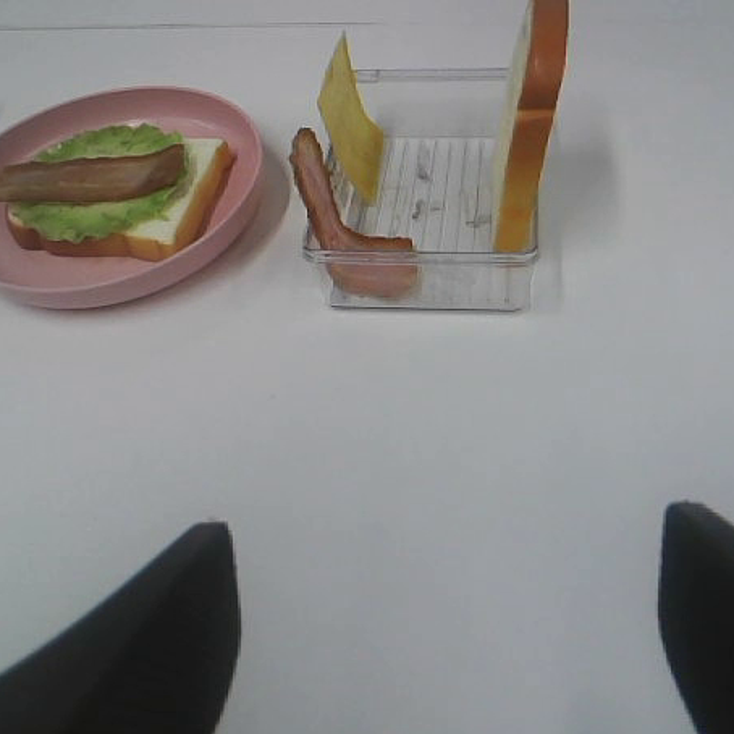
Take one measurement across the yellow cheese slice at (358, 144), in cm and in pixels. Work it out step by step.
Physical size ≈ 9.0 cm
Edge pixels: (328, 64), (378, 194)
Size in pixels = √((378 − 328)² + (194 − 64)²) = 139 px
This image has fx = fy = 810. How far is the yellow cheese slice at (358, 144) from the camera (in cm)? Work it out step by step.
Distance from the camera = focal length × physical size ÷ size in pixels = 810 × 9.0 ÷ 139 = 52.4 cm
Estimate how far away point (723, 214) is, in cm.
51.8
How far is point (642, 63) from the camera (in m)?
0.63
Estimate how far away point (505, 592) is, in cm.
36.2
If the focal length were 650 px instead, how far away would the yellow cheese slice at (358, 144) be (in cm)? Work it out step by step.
Distance from the camera = focal length × physical size ÷ size in pixels = 650 × 9.0 ÷ 139 = 42.1 cm
